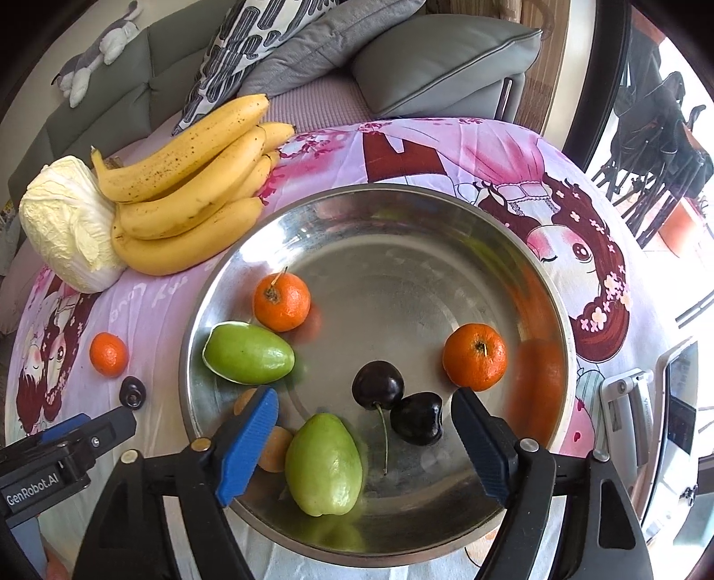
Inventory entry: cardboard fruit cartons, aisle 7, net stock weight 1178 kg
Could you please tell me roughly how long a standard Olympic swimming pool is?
About 50 metres.

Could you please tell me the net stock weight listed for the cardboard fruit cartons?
1178 kg

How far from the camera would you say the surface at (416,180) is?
229 mm.

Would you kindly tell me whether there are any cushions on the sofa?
Yes, there are.

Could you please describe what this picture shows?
A two-armed gripper reaches over a round metal basin holding assorted fruit, on a table with a pink cartoon-print cloth, with bananas and a cabbage beside it and a sofa behind.

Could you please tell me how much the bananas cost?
I'm sorry, but the photo doesn't show what the bananas cost.

